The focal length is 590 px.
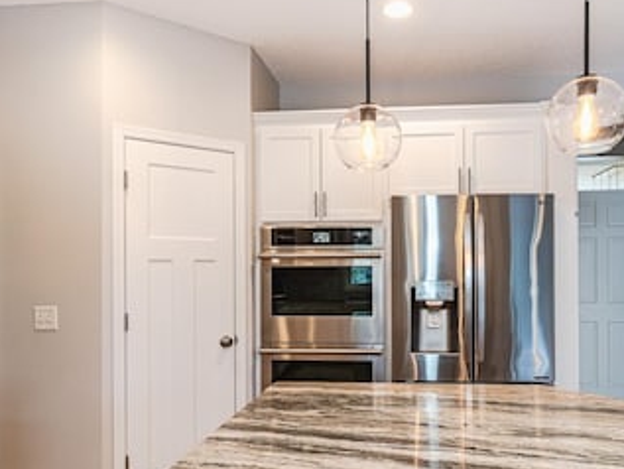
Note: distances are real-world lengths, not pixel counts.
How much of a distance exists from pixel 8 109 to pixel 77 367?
1.34 metres

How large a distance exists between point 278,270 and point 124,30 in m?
1.52

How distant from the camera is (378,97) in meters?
4.25

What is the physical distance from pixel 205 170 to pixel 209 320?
0.84m

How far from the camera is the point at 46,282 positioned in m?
3.02

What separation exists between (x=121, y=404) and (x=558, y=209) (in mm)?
2637

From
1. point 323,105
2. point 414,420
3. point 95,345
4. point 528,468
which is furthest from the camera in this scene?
point 323,105

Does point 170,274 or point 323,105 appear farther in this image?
point 323,105

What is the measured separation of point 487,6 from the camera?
3000 millimetres

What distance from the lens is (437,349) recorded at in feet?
10.9

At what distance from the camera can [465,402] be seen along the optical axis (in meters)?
1.86

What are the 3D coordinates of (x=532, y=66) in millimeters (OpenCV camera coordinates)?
(1451, -1095, 3854)

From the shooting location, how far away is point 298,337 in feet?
11.3

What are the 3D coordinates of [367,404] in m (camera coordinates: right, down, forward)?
(0.18, 0.54, 1.84)

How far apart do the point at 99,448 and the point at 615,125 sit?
8.75ft

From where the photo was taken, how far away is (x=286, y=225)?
356cm

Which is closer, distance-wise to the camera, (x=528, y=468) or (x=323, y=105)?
(x=528, y=468)

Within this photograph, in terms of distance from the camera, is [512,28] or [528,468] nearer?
[528,468]

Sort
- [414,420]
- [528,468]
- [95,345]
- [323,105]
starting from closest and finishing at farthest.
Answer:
[528,468]
[414,420]
[95,345]
[323,105]

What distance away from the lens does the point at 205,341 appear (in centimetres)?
332

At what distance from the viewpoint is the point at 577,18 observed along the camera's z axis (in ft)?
10.2

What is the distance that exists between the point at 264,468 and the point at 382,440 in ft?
1.13

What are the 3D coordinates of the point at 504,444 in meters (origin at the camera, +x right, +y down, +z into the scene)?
(0.47, 0.51, 1.39)
